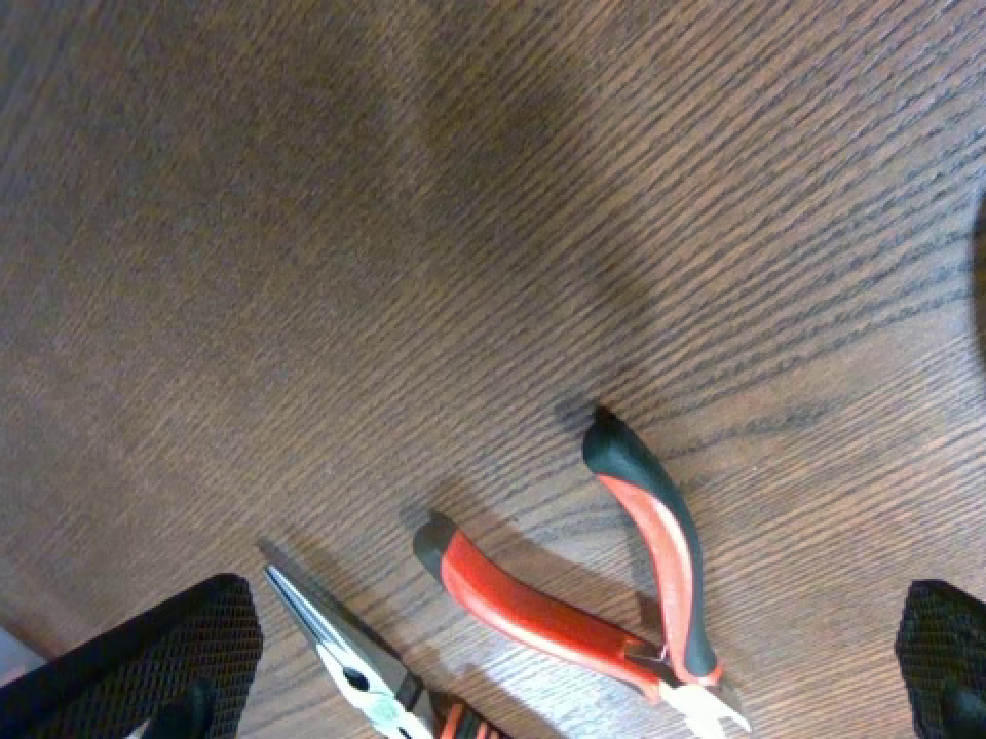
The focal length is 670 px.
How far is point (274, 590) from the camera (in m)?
0.216
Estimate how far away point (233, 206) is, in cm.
15.5
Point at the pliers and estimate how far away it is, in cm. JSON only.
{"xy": [381, 686], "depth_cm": 20.6}
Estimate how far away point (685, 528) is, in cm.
15.8
